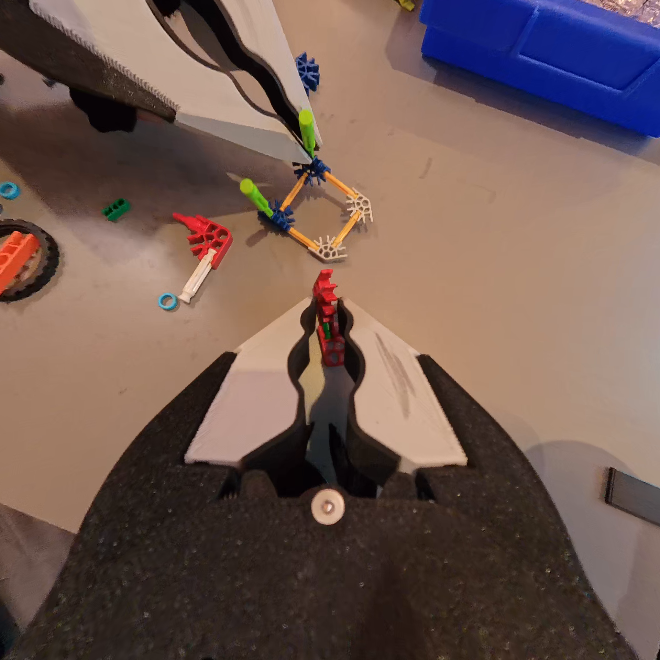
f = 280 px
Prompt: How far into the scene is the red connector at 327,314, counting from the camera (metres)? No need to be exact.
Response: 0.14 metres

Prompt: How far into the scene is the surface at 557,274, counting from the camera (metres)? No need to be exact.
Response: 0.18 metres

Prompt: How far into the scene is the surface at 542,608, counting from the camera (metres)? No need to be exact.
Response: 0.04 metres

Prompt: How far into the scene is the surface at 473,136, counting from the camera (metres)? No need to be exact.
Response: 0.19 metres

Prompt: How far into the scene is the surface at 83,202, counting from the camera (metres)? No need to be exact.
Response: 0.16 metres

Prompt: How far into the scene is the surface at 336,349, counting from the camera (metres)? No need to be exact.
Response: 0.15 metres

